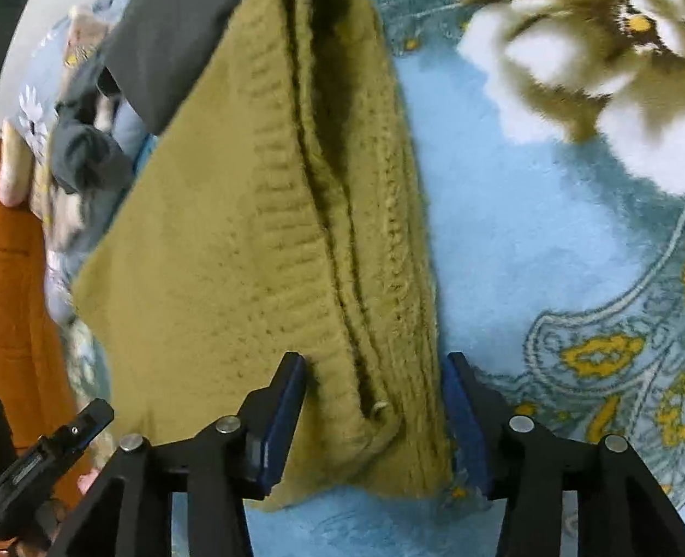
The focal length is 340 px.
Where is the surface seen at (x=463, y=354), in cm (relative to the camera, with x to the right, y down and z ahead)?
(4.3, 2.8, 11.3)

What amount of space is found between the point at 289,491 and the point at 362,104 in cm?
19.2

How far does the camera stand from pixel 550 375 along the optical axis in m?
0.095

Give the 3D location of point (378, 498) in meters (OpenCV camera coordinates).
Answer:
(0.015, 0.104, 0.134)

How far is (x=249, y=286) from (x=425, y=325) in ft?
0.280

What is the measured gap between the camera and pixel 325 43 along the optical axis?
0.132 m

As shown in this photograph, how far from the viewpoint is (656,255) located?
7.3cm

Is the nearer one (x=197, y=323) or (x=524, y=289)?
(x=524, y=289)

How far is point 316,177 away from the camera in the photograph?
13.2 cm

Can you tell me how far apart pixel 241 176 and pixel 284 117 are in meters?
0.038

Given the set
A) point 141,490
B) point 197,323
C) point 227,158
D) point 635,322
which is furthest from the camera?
point 197,323

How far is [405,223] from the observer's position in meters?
0.120

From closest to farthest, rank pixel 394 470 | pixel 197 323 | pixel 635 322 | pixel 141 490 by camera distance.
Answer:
pixel 141 490 → pixel 635 322 → pixel 394 470 → pixel 197 323

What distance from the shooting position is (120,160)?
1.051 ft

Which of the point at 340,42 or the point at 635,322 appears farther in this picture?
the point at 340,42

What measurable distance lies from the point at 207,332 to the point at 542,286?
172 mm

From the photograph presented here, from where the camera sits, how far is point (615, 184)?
0.265ft

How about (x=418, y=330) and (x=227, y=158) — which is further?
(x=227, y=158)

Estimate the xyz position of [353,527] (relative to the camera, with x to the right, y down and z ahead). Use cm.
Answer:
(0.3, 13.2, 14.3)

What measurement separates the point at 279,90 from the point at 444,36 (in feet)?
0.254

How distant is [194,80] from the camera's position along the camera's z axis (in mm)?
212

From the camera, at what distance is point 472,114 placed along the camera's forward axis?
111mm
